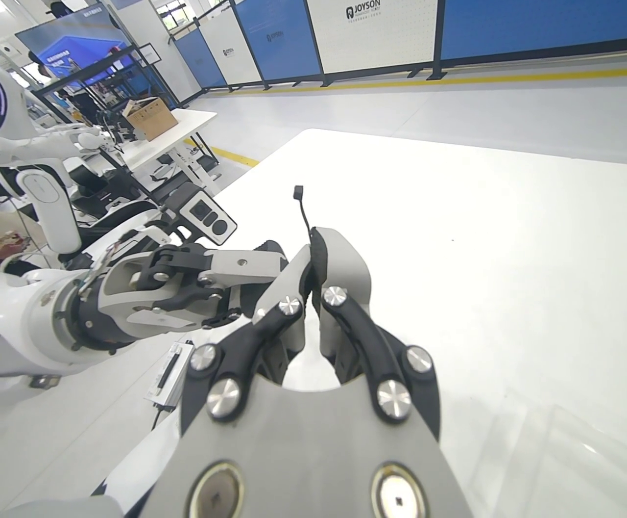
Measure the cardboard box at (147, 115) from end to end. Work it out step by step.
Physical size ≈ 22.6 cm
Edge pixels: (133, 126), (164, 104)
Apparent size = √((164 − 133)² + (126 − 104)²) = 38 px
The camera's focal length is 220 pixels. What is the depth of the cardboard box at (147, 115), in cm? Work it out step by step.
Distance = focal length × physical size / apparent size = 220 × 22.6 / 38 = 130.8 cm
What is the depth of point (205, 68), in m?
3.813
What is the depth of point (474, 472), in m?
0.182
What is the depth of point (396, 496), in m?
0.043
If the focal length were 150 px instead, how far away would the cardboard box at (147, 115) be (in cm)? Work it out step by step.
Distance = focal length × physical size / apparent size = 150 × 22.6 / 38 = 89.2 cm
